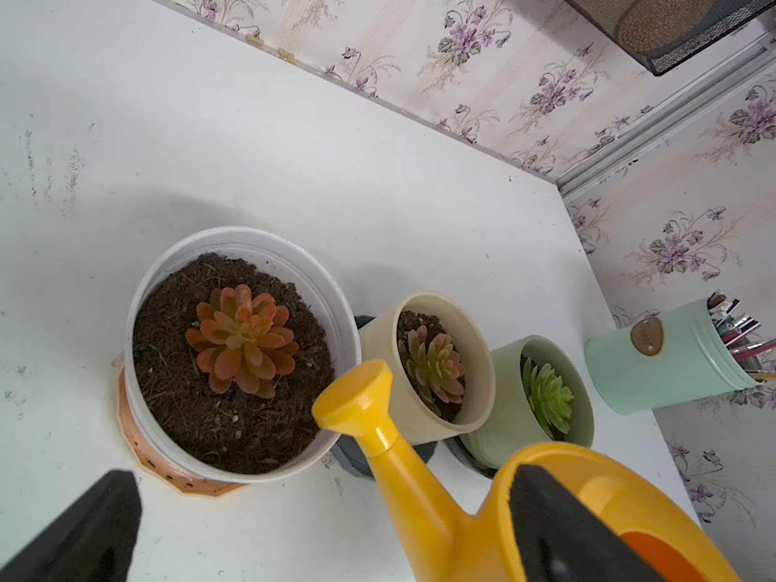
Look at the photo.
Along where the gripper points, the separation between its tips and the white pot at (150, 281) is 12.6 cm.
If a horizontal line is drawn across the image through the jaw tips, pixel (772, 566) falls below it.
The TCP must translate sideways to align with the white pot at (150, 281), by 9.2 cm to the left.
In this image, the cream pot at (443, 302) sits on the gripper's right.
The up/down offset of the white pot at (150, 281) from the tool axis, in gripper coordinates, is 2.5 cm down.
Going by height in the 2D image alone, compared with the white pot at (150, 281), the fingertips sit lower.
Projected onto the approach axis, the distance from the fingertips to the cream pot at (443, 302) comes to 23.4 cm.
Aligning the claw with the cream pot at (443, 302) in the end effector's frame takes 9.7 cm to the right and 10.9 cm down.
